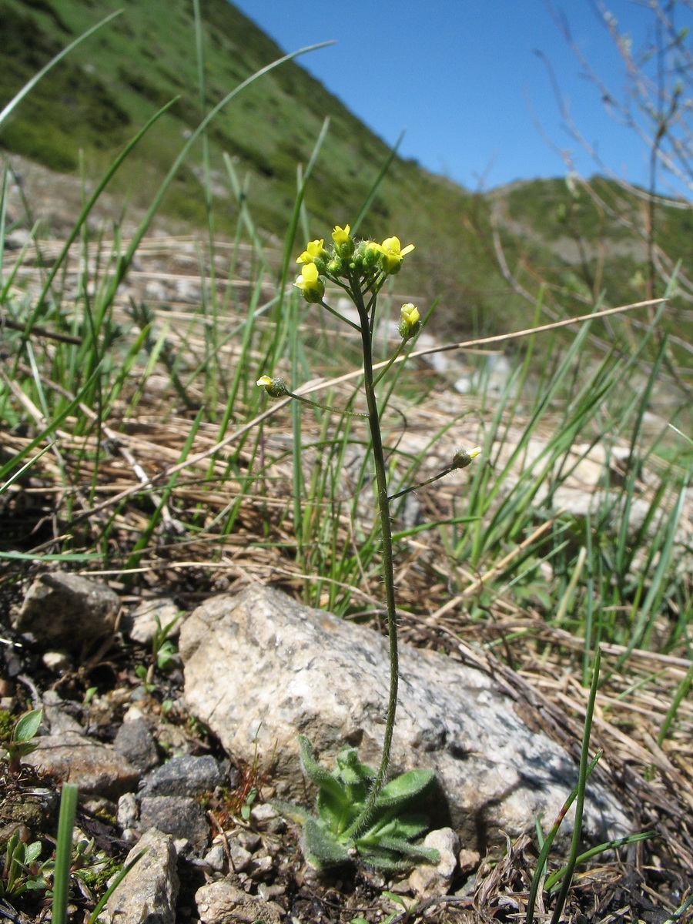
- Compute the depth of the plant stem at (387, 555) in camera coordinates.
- approx. 14.2 centimeters
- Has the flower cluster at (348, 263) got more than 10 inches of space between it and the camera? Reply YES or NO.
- NO
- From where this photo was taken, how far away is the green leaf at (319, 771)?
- approx. 16.5 centimeters
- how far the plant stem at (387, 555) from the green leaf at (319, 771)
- approx. 6.1 centimeters
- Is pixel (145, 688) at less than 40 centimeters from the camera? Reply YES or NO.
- YES
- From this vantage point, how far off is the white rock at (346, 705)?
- approx. 17.9 centimeters
